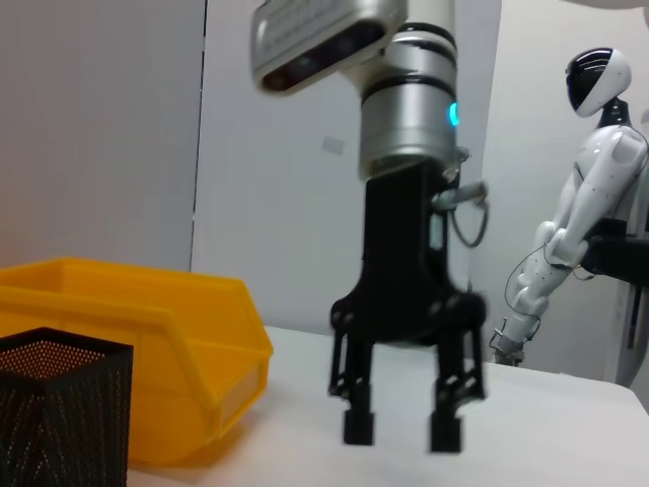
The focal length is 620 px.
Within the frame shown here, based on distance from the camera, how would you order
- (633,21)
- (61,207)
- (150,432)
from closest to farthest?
(150,432) < (61,207) < (633,21)

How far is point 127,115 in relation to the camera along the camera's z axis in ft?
2.359

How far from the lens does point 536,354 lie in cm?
249.2

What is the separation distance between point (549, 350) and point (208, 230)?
6.439 ft

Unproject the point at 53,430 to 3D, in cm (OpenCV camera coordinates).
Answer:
(-13.7, 9.6, 32.2)

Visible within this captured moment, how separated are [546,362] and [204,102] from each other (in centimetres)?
204.7

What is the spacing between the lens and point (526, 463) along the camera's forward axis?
1.682ft

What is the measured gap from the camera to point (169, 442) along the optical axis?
17.55 inches

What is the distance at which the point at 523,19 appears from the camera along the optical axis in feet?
7.741

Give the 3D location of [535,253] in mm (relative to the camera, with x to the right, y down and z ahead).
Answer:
(695, 22, 1982)

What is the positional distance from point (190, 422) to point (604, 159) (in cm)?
172.8

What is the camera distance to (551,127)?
2379 millimetres

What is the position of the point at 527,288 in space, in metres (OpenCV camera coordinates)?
(0.643, 0.131, 1.904)

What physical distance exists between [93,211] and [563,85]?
2.121 m

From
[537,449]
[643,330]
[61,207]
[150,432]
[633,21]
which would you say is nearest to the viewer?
[150,432]

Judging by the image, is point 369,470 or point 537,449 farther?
point 537,449

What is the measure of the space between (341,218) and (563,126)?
180.2 cm

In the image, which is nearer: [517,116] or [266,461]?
[266,461]

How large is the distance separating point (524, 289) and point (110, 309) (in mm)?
1672

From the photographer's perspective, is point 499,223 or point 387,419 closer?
point 387,419

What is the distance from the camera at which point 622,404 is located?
0.673m

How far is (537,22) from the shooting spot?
234.9 centimetres

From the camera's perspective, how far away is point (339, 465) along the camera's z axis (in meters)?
0.482
